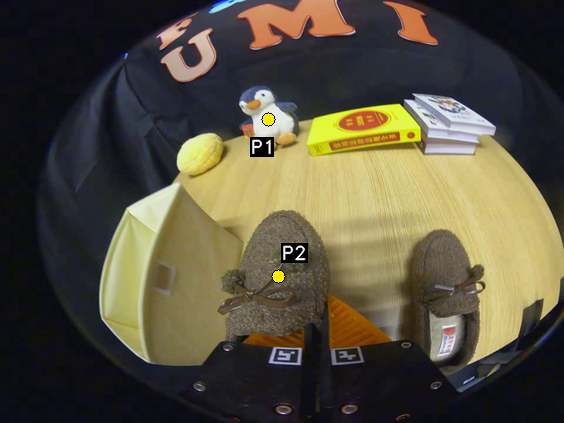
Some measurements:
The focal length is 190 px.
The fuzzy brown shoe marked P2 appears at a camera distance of 12 centimeters.
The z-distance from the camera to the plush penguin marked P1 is 48 centimeters.
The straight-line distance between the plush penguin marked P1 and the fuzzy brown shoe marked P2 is 49 centimeters.
